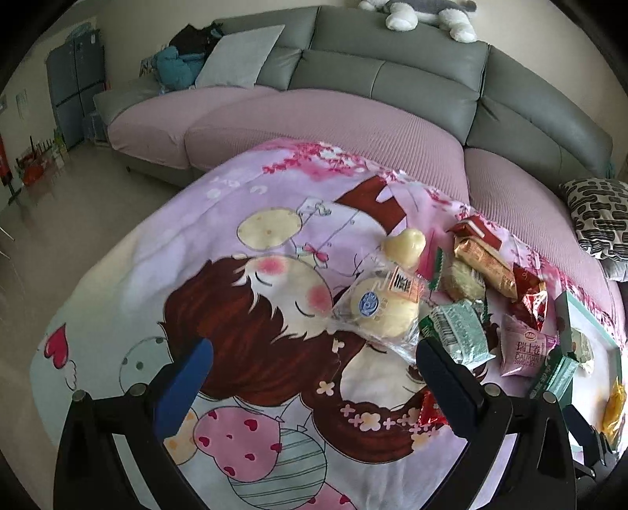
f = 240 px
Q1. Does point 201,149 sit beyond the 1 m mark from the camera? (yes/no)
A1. No

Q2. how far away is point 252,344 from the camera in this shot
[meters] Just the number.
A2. 0.177

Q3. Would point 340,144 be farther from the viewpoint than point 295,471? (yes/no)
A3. Yes

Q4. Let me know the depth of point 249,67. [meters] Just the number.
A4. 0.774

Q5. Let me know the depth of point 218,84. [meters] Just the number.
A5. 0.799

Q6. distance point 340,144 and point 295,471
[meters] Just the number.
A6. 0.501

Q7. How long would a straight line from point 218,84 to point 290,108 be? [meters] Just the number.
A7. 0.612

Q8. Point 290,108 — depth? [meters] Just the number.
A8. 0.553

